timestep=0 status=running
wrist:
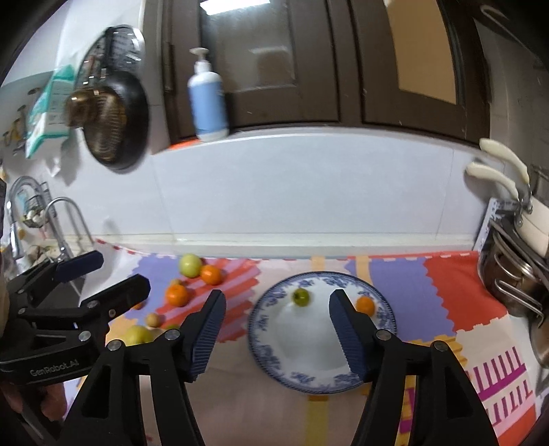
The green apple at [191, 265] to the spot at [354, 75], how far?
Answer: 0.476 meters.
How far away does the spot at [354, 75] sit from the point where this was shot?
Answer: 0.284 meters.
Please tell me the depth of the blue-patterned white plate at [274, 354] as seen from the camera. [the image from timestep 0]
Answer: 0.248 meters.
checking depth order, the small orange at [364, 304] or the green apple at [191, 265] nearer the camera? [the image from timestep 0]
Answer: The small orange.
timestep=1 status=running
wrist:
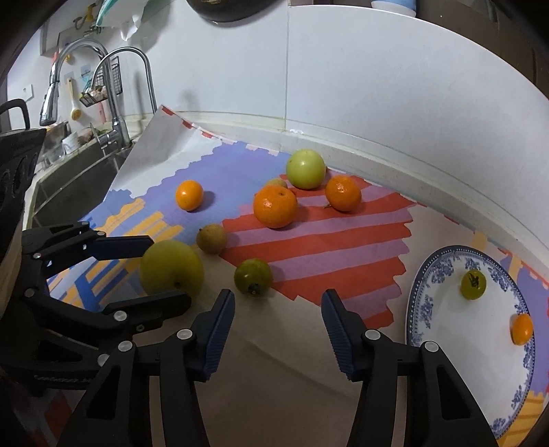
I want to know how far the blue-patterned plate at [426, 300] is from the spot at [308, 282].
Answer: 0.101 meters.
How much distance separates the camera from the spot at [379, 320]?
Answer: 0.138 meters.
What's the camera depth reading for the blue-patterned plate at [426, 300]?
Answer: 0.136 meters.
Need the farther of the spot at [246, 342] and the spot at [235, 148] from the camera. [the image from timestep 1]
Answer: The spot at [235, 148].
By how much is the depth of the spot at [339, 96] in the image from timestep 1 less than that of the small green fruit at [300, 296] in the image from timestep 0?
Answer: 0.097 meters.
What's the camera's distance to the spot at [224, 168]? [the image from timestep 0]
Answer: 0.349 meters.
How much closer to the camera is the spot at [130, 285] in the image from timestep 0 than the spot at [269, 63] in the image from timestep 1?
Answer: 0.117 meters.
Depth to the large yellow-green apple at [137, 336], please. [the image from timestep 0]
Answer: 0.232 meters.
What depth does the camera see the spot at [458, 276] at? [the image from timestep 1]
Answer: 0.152 meters.
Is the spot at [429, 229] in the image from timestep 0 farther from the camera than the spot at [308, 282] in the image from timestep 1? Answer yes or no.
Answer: Yes.
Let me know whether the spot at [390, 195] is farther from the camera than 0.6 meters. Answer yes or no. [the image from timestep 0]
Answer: No.
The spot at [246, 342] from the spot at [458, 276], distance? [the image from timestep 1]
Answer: 0.206 meters.
